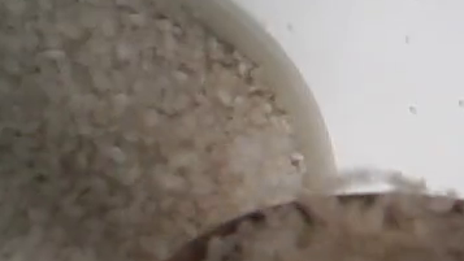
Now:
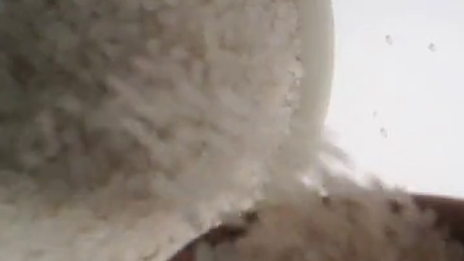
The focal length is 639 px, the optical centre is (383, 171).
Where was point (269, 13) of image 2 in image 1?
[257, 115]
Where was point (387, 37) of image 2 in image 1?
[411, 107]
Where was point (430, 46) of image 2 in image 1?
[459, 102]
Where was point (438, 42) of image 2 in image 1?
out of view
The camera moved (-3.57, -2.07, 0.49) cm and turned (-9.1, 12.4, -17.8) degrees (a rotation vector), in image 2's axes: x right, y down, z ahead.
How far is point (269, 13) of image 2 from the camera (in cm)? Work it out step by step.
Same point in image 1: (257, 115)
Lens distortion: small
With the camera's turn undone = (257, 115) rotated by (9.1, -12.4, 17.8) degrees = (143, -59)
Shift in x = 143 − 269 = -126 px
Pixels from centre = 143 − 383 = -240 px
Depth = (focal length × move right − pixels from centre × move ahead) ÷ shift = (639 × (-3.57) − (-240) × 0.49) ÷ (-126) = (-2281.23 − (-117.6)) ÷ (-126) = -2163.63 ÷ (-126) = 17.2 cm
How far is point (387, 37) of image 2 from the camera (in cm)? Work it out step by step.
Same point in image 1: (411, 107)
Lens distortion: small
With the camera's turn undone = (411, 107) rotated by (9.1, -12.4, 17.8) degrees = (308, -8)
Shift in x = 308 − 387 = -79 px
Pixels from centre = 308 − 383 = -75 px
Depth = (focal length × move right − pixels from centre × move ahead) ÷ shift = (639 × (-3.57) − (-75) × 0.49) ÷ (-79) = (-2281.23 − (-36.75)) ÷ (-79) = -2244.48 ÷ (-79) = 28.4 cm
